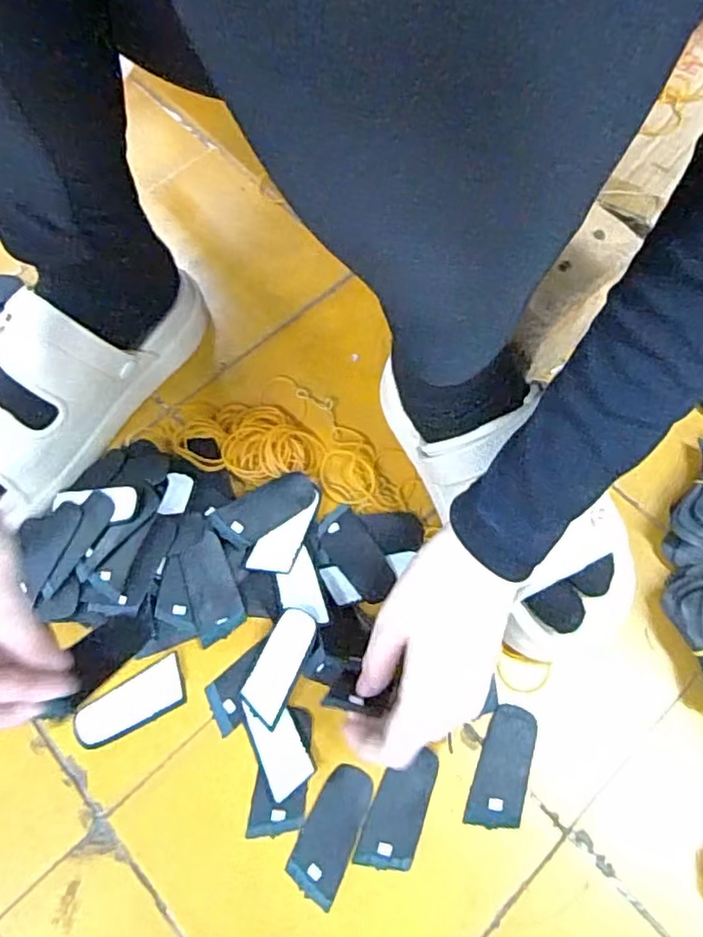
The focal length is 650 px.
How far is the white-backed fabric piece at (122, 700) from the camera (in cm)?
42.0
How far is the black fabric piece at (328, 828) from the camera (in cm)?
39.3
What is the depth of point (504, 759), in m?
0.405
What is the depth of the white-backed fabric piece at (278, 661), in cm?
42.2
